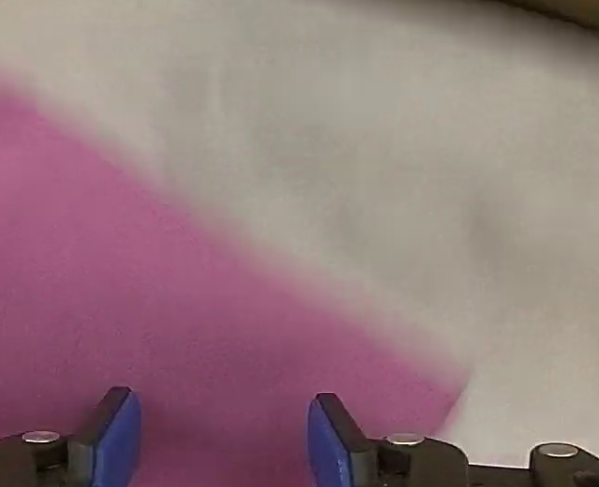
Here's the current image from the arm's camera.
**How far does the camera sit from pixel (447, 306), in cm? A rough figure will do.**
30 cm

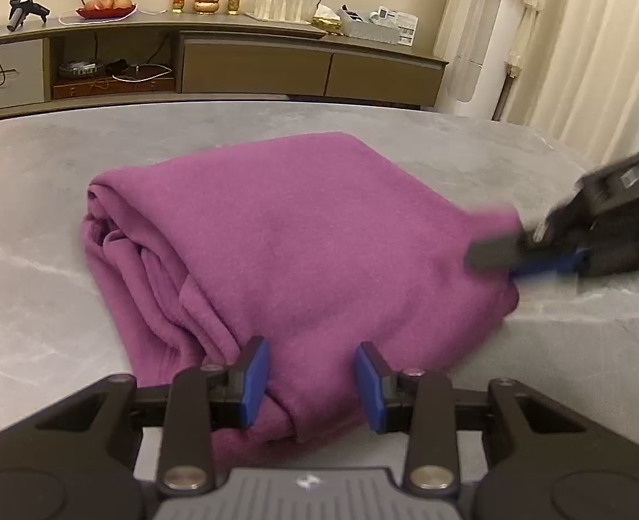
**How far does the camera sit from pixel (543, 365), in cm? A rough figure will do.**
24 cm

